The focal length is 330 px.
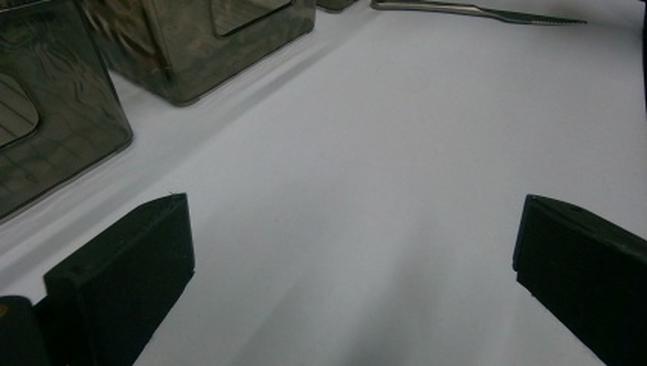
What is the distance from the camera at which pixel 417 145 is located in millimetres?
201

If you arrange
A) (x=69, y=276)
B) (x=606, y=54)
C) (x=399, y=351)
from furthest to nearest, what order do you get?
(x=606, y=54) → (x=399, y=351) → (x=69, y=276)

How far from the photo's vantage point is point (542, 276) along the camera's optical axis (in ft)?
0.240

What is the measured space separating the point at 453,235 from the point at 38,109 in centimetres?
19.2

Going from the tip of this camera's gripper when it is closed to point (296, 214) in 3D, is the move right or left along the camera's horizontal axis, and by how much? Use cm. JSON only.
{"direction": "left", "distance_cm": 2.3}

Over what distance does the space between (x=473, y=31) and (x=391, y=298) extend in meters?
0.284

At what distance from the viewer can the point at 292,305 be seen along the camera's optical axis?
0.133 meters

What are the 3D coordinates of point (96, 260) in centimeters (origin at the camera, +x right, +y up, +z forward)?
(-4.1, -1.4, 6.0)

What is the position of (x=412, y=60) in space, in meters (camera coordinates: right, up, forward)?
(0.074, 0.100, 0.268)

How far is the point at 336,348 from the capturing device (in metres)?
0.124

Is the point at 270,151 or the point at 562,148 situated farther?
the point at 562,148

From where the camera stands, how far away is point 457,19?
0.327 m

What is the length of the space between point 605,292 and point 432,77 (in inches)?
8.70

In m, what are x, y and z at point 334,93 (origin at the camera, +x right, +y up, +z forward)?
(0.009, 0.062, 0.230)

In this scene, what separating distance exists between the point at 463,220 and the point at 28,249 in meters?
0.199

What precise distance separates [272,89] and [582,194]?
20.0 centimetres

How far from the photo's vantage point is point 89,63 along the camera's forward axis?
14.4 centimetres

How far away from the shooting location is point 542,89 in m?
0.255

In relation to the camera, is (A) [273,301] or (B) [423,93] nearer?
(A) [273,301]

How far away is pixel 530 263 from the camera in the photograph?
76 mm

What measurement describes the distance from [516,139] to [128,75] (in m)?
0.255

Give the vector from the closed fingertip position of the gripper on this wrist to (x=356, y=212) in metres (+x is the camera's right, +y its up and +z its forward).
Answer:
(0.006, -0.008, 0.053)

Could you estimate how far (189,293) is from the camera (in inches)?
5.25

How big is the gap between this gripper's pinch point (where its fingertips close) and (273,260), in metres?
0.054

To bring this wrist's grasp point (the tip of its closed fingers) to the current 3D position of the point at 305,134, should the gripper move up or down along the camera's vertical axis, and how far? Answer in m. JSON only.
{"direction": "up", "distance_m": 0.035}

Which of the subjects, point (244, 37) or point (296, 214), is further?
point (244, 37)

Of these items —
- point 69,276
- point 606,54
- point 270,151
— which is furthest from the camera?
point 606,54
